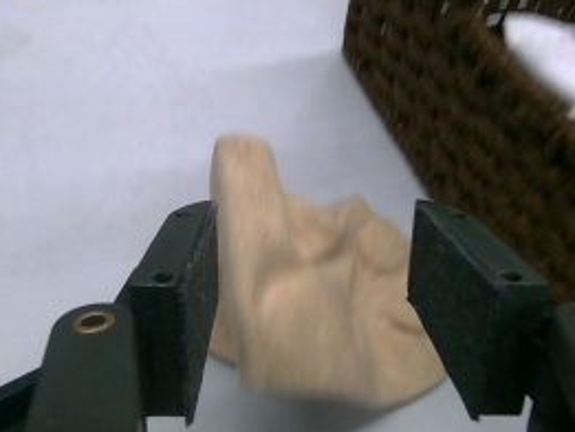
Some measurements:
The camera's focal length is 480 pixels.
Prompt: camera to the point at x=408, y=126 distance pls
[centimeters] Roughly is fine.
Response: Estimated at 22 centimeters.

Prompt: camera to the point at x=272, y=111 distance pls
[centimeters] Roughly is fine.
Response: Estimated at 25 centimeters.

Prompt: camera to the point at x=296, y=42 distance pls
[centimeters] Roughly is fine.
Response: Estimated at 28 centimeters.

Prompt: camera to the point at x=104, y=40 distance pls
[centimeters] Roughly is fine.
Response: Estimated at 27 centimeters.

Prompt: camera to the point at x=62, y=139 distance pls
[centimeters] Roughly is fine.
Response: Estimated at 22 centimeters.

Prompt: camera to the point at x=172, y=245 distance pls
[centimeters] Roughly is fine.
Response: Estimated at 8 centimeters.

